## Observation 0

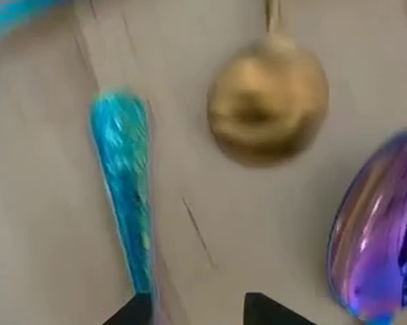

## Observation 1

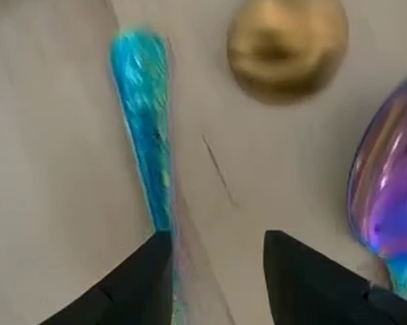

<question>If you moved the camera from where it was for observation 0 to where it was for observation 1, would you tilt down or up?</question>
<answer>down</answer>
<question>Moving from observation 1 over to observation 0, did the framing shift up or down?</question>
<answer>up</answer>
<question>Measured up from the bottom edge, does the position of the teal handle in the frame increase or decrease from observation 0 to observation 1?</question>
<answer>increase</answer>
